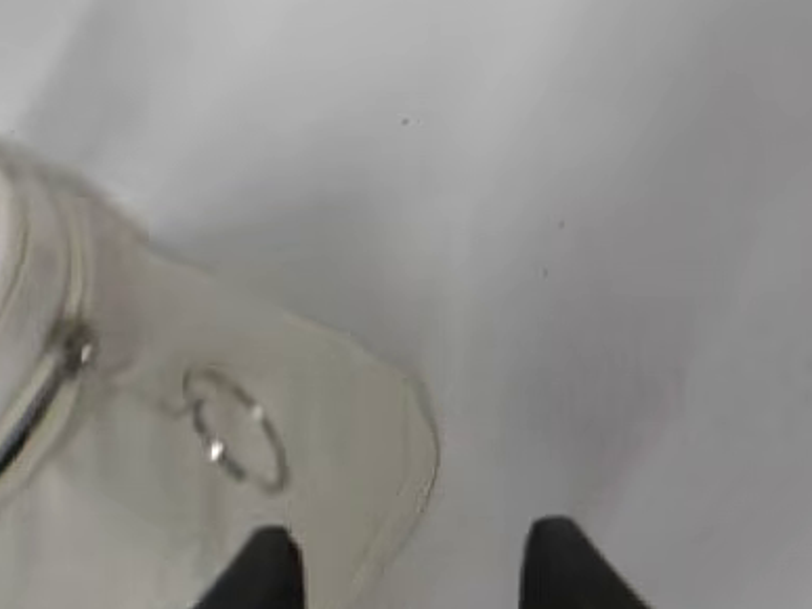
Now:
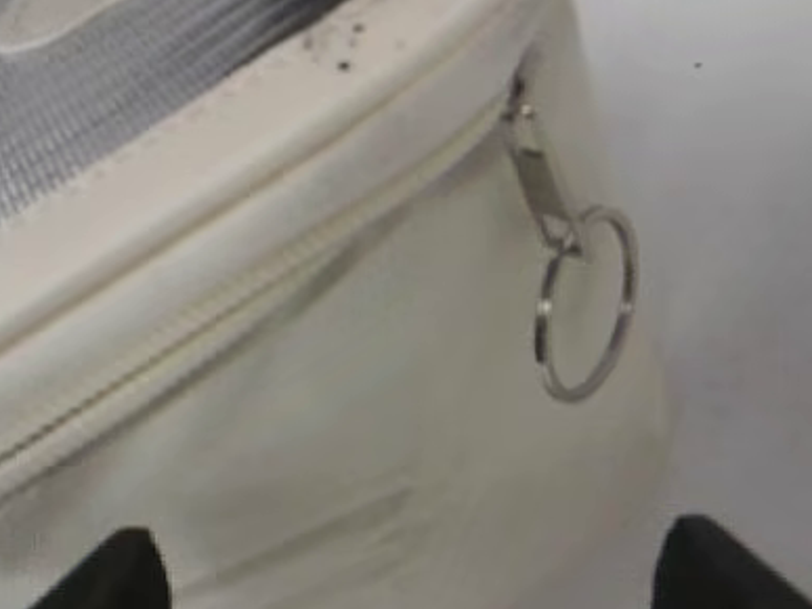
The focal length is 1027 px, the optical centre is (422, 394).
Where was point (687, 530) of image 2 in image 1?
on the gripper
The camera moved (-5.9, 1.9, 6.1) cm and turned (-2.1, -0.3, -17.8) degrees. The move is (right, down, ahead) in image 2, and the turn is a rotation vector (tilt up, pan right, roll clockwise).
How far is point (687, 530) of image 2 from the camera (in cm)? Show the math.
Same point in image 1: it moves with the camera, so can't triangulate
Estimated depth ≈ 11.2 cm
